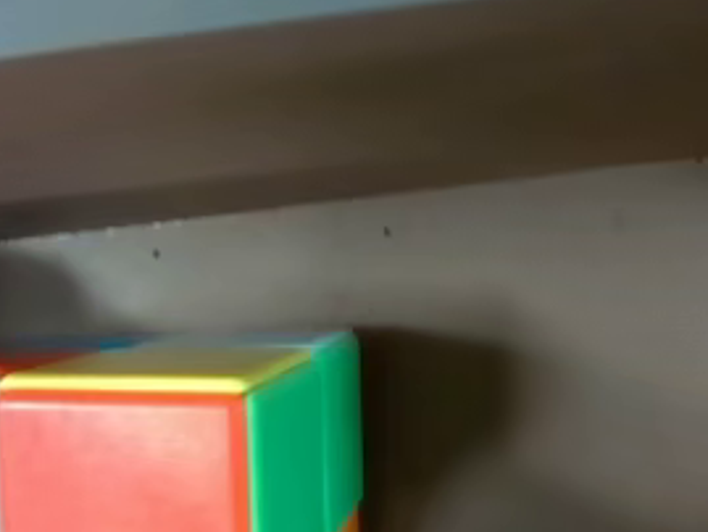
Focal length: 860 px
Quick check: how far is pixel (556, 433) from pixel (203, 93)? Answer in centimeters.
A string stretched from pixel (556, 433) to pixel (203, 93) would measure 8.2 centimeters.
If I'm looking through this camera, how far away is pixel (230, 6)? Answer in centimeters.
From where the picture was taken, pixel (230, 6) is about 5.4 centimeters away.
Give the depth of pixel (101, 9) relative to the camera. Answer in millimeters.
Seen from the camera, pixel (101, 9) lies at a depth of 54 millimeters.
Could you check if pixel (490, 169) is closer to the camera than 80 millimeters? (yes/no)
No
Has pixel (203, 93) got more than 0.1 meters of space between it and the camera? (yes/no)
No
